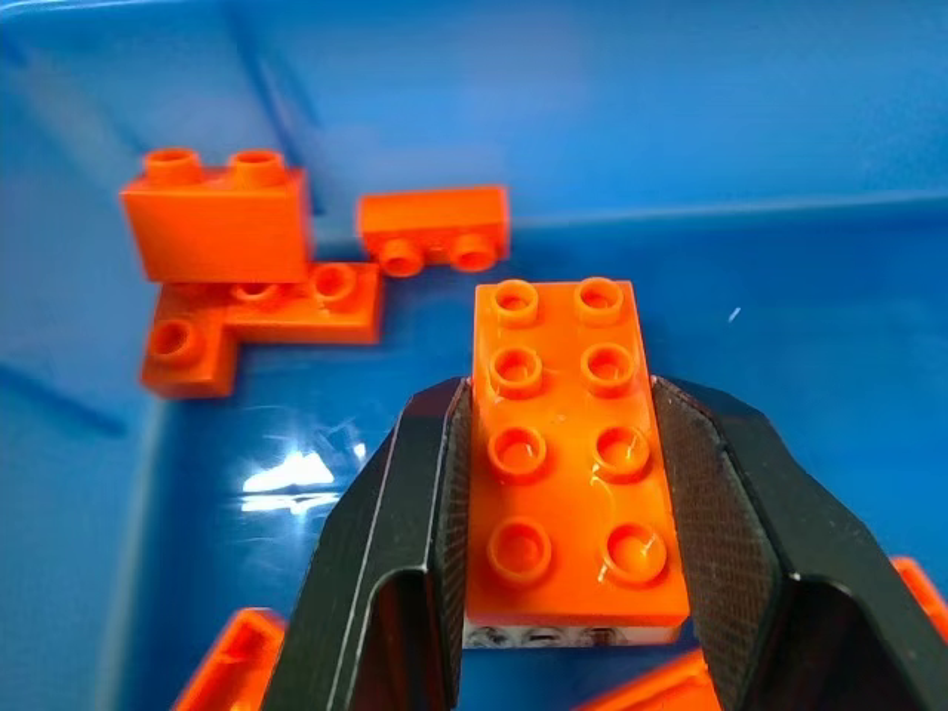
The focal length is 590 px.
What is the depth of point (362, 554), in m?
0.062
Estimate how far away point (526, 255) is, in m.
0.135
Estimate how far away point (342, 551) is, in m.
0.063
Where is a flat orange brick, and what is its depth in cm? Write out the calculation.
Position in the image: (571, 446)
Opposite edges: (577, 282), (577, 645)
Size in pixels = 645 - 282 = 363 px
Actual size ≈ 6.4 cm
Depth = focal length · actual size / size in pixels = 590 · 6.4 / 363 = 10.4 cm
